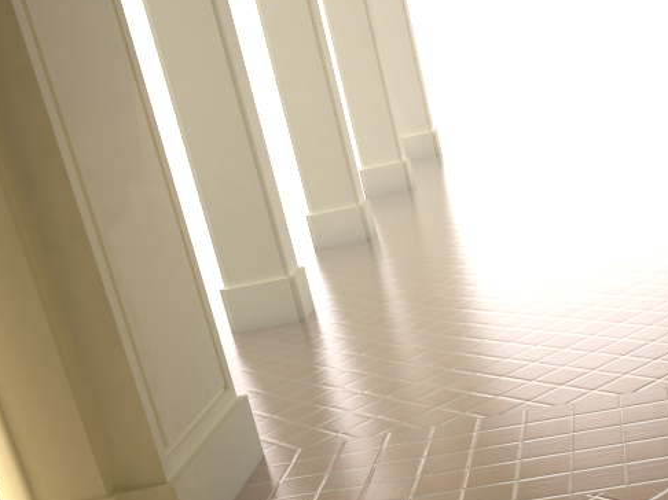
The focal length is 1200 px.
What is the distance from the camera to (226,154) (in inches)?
450

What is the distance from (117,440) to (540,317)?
4.24 metres

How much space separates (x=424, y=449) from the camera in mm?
7218

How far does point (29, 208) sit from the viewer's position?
625cm

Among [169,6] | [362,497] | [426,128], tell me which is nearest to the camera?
[362,497]

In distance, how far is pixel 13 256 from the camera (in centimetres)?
621

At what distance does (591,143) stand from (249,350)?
10.1 m

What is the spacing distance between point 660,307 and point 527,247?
3.45m

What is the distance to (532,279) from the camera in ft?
36.1

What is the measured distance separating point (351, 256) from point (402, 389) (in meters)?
5.88

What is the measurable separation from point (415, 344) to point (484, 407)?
2034mm

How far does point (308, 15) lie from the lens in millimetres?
14885

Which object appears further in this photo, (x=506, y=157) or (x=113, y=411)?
(x=506, y=157)

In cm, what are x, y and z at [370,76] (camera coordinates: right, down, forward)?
(57, -254, 1874)

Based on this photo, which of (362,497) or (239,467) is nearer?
(362,497)

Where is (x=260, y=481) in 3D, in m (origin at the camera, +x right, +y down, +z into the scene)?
(-0.46, 1.41, 7.38)

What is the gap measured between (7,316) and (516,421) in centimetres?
300

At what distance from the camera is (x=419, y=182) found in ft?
63.9

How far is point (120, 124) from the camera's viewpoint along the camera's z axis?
22.8 feet

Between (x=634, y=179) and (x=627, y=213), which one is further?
(x=634, y=179)

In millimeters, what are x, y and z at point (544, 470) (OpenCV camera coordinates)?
(1141, 1184, 6414)

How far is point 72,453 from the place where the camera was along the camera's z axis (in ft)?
21.0

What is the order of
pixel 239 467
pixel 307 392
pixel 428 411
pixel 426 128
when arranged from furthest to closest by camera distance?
pixel 426 128
pixel 307 392
pixel 428 411
pixel 239 467
